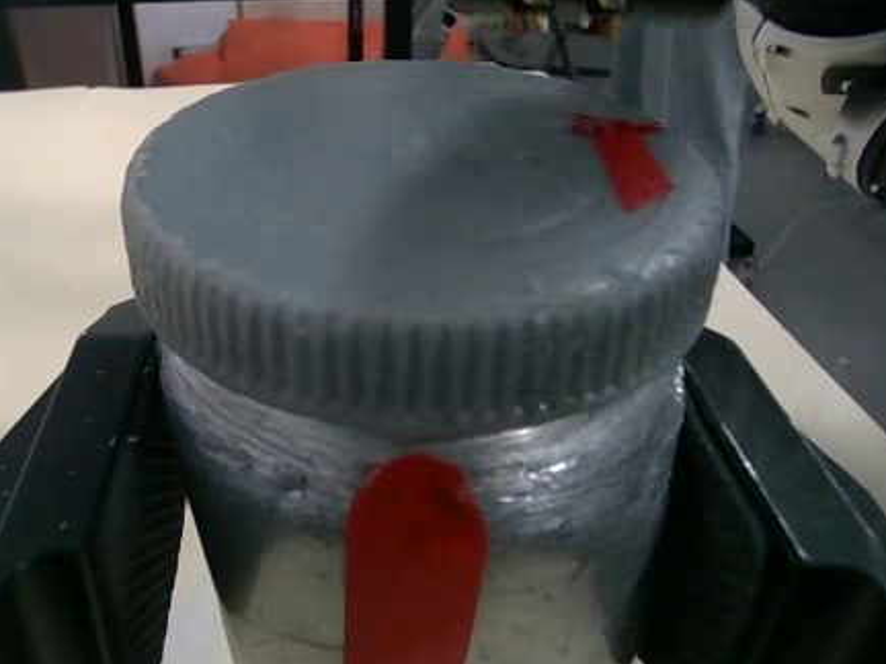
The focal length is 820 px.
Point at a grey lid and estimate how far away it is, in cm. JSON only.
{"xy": [388, 246], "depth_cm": 5.8}
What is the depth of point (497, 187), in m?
0.07
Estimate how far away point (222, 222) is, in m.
0.06
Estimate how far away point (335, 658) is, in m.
0.07
